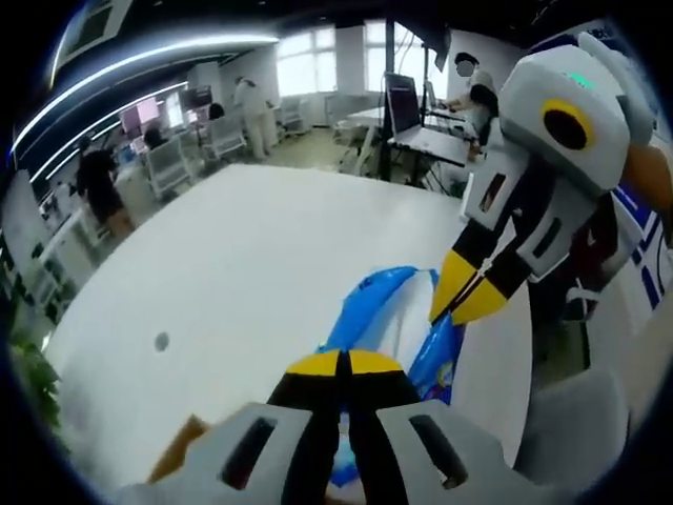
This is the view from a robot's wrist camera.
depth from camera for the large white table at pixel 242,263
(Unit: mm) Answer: Approximately 425 millimeters.
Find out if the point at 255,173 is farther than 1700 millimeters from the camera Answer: No.
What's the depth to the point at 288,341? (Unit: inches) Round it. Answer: Estimated at 12 inches.
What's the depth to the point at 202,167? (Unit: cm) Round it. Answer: Estimated at 250 centimeters.
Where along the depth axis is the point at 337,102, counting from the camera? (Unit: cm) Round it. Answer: About 383 centimeters from the camera.
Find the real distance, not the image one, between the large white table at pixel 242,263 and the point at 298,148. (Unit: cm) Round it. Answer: About 351 centimeters, straight-line.
